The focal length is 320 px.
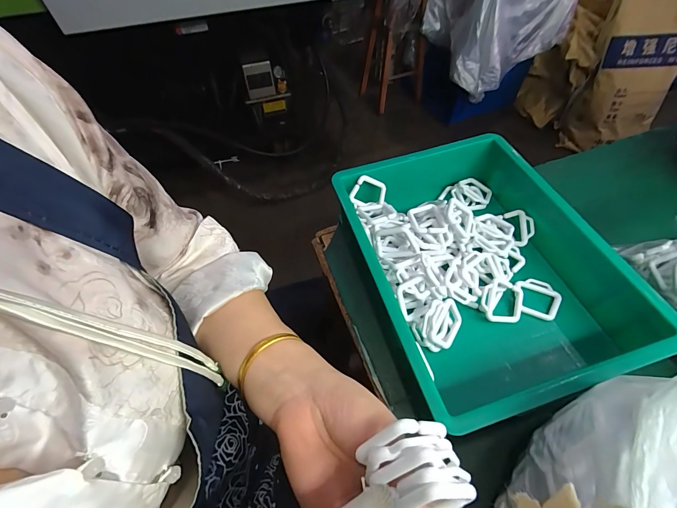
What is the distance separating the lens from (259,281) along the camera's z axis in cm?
31.1

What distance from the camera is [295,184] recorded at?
1790 mm

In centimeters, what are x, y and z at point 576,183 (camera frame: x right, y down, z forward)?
(41.3, -12.3, 55.5)

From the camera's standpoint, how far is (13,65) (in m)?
0.153

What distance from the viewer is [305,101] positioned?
1515 millimetres

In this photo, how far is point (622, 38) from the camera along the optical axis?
1.495 metres

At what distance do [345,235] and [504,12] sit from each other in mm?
1793

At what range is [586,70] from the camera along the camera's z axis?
1.666 m

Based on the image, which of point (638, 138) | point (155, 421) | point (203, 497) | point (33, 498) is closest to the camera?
point (33, 498)

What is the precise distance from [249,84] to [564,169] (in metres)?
1.293

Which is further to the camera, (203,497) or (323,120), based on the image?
(323,120)

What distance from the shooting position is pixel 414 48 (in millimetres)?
1993

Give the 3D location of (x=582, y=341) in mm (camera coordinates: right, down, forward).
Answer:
(288, 103, 376)

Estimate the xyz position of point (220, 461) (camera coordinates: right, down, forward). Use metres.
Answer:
(-0.102, 0.178, 0.274)

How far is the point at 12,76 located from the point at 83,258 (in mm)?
91

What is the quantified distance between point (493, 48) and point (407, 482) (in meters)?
1.824

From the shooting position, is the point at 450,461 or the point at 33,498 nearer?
the point at 33,498

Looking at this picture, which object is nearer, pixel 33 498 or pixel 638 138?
pixel 33 498

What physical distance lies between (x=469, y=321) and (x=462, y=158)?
9.64 inches

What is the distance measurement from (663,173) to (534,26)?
154.6 cm

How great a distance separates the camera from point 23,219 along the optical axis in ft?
0.509

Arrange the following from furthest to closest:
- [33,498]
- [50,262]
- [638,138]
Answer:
[638,138] → [50,262] → [33,498]

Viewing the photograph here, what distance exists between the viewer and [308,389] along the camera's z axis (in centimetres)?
22.5
